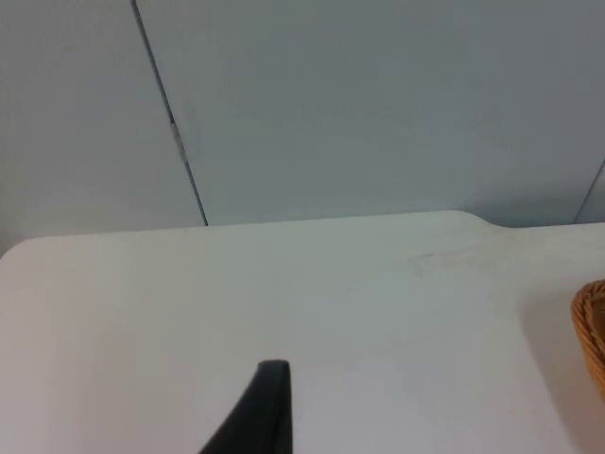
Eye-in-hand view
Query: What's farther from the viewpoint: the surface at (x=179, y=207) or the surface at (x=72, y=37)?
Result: The surface at (x=179, y=207)
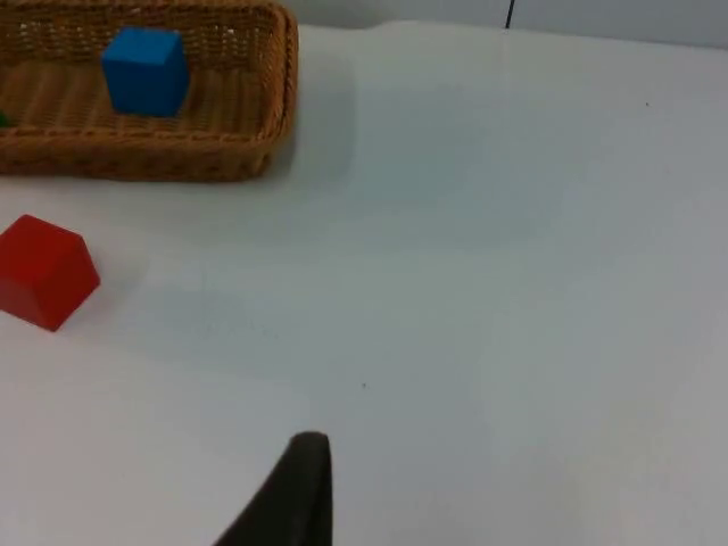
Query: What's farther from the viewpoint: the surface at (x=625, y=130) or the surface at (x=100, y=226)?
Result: The surface at (x=625, y=130)
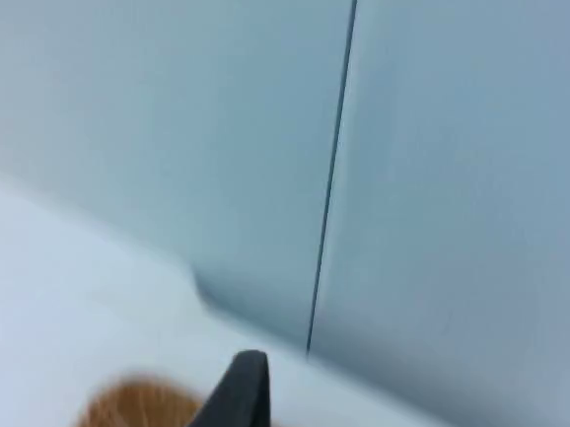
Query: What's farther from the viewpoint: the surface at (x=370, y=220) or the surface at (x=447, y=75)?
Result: The surface at (x=370, y=220)
